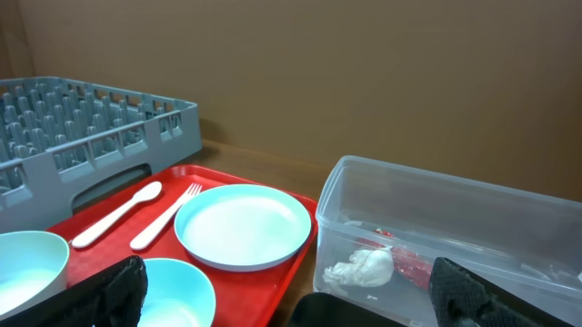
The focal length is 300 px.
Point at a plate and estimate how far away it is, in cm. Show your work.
Position in the image: (243, 223)
Opposite edges: (175, 227), (310, 227)
Size in the image = 310 - 175 = 135 px
Physical size ≈ 17.8 cm
Depth = focal length * physical size / size in the image = 300 * 17.8 / 135 = 39.6 cm
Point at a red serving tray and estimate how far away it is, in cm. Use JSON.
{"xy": [249, 292], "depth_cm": 31.7}
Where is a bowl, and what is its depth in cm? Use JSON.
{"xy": [33, 249], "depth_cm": 30.4}
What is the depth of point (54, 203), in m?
0.379
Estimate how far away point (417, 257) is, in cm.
25.3
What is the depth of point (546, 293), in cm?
22.7
